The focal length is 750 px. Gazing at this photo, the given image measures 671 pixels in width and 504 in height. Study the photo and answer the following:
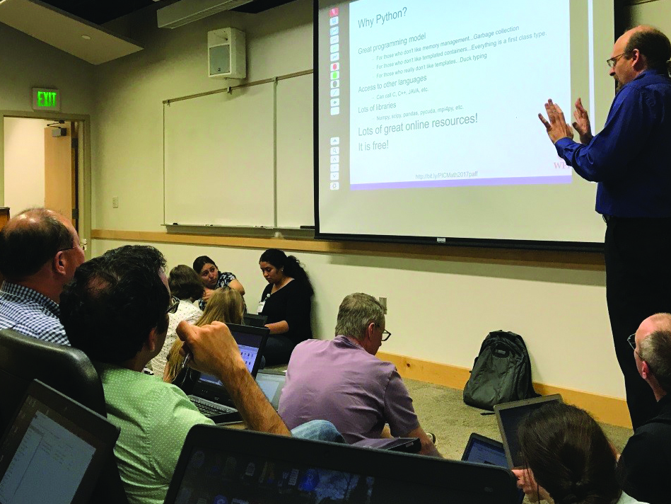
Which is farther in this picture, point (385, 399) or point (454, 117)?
point (454, 117)

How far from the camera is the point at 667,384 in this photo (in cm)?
206

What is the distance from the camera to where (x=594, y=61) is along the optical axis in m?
4.15

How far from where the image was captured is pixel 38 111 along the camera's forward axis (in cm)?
825

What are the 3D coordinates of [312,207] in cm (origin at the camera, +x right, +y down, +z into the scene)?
(-18, -36, 601)

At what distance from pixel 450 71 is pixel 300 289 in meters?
1.99

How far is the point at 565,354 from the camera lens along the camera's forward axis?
445 centimetres

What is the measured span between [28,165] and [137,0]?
3666mm

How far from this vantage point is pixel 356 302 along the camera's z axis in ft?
8.98

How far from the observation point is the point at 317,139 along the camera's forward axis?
18.8 feet

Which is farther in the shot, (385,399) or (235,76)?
(235,76)

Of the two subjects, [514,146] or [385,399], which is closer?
[385,399]

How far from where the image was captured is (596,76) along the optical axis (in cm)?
416

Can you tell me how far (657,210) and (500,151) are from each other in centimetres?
168

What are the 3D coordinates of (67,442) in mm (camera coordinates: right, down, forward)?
(-362, 258, 993)

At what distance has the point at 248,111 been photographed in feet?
21.4

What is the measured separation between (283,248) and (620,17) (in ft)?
10.3

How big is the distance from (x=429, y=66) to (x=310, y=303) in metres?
2.04

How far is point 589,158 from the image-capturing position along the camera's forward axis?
305 centimetres

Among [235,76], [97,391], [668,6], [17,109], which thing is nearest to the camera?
[97,391]

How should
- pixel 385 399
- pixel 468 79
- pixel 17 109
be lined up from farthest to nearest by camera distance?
pixel 17 109, pixel 468 79, pixel 385 399

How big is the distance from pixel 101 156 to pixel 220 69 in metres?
2.73

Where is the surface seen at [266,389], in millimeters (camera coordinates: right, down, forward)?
(-256, 508, 2759)
